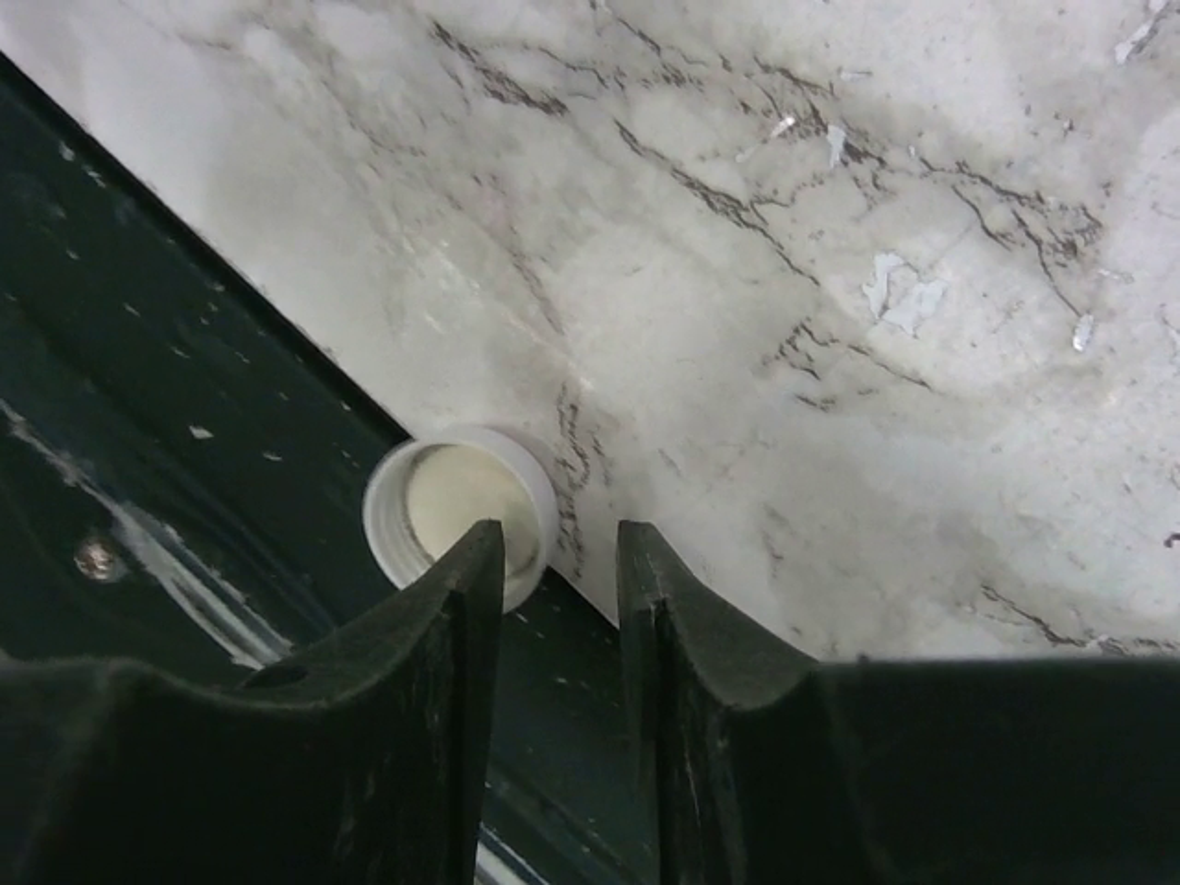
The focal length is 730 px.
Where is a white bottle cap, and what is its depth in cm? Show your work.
Location: (456, 478)
Endpoints: (367, 490), (556, 533)
Size in the image = √((556 − 367)² + (533 − 490)²) = 194 px
Real size ≈ 4.1 cm
Distance from the camera = focal length × real size / size in the image = 730 × 4.1 / 194 = 15.4 cm
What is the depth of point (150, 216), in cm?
15.9
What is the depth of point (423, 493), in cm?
15.6
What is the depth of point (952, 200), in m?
0.126
